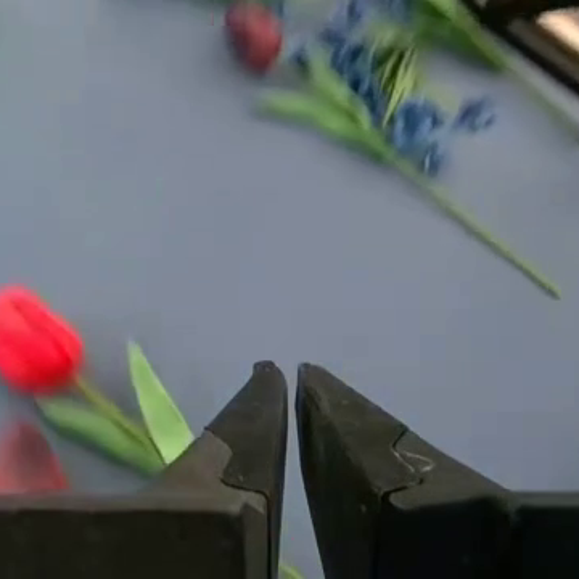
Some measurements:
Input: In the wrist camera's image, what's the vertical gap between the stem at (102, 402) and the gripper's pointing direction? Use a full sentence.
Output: Seen from the wrist camera, the stem at (102, 402) sits off the gripper axis vertically, at 68 mm down.
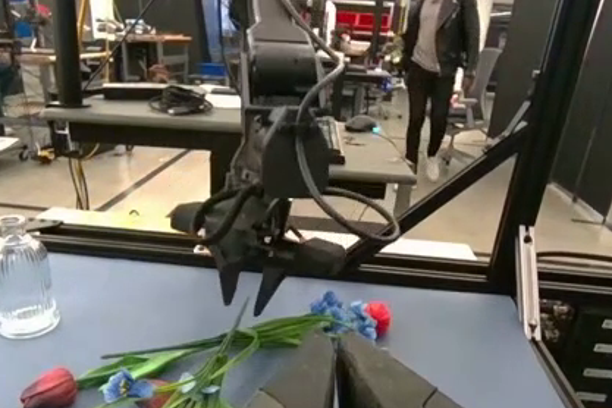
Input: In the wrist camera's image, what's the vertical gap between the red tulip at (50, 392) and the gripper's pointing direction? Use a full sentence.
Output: Seen from the wrist camera, the red tulip at (50, 392) sits off the gripper axis vertically, at 188 mm down.
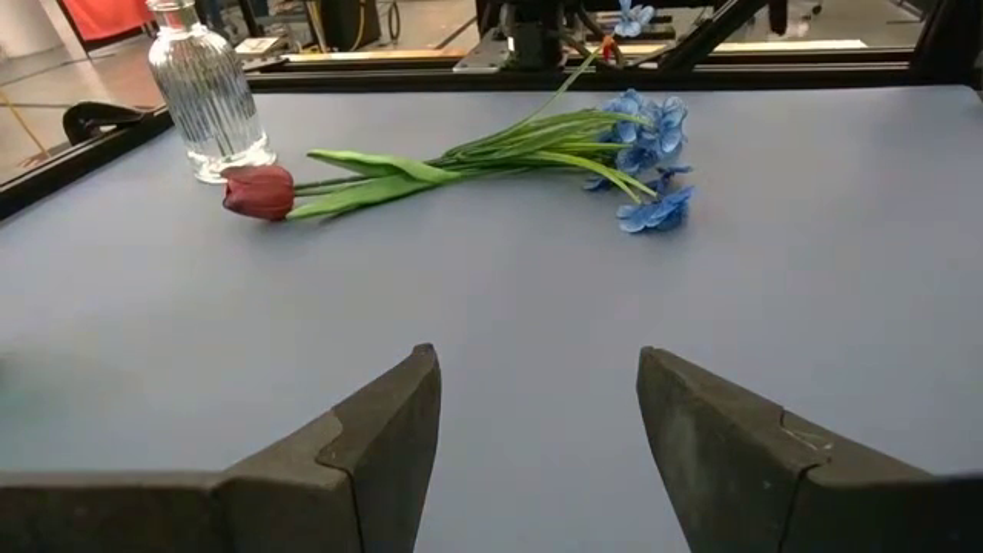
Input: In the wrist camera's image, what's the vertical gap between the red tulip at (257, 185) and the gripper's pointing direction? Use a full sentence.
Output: Seen from the wrist camera, the red tulip at (257, 185) sits off the gripper axis vertically, at 4 mm up.
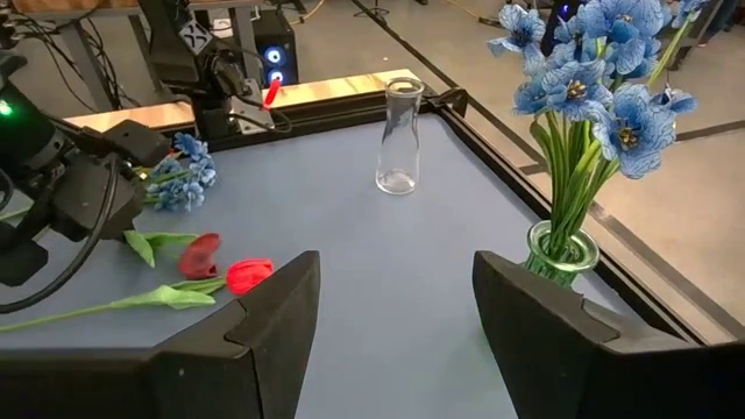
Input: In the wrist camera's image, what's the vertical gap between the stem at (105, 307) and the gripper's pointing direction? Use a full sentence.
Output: Seen from the wrist camera, the stem at (105, 307) sits off the gripper axis vertically, at 170 mm down.
